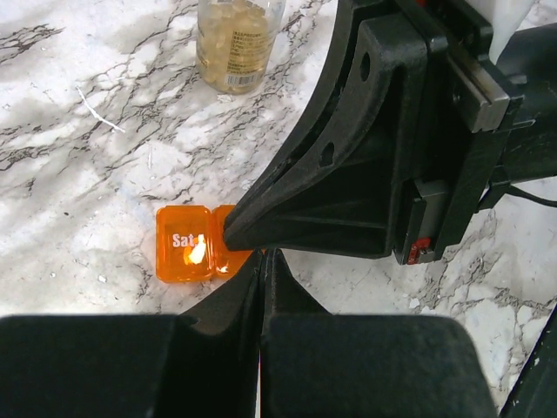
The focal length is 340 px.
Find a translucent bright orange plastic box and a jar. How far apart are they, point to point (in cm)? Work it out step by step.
Translucent bright orange plastic box: at (192, 252), depth ≈ 17.3 cm
Jar: at (237, 30), depth ≈ 19.3 cm
Gap in the image plane ≈ 12.5 cm
Depth gap = 19.3 − 17.3 = 2.0 cm
Distance = √(gap in the image plane² + depth gap²) = √(12.5² + 2.0²) = 12.7 cm
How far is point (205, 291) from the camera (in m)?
0.19
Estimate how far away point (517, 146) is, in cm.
11.3
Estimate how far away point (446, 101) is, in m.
0.09
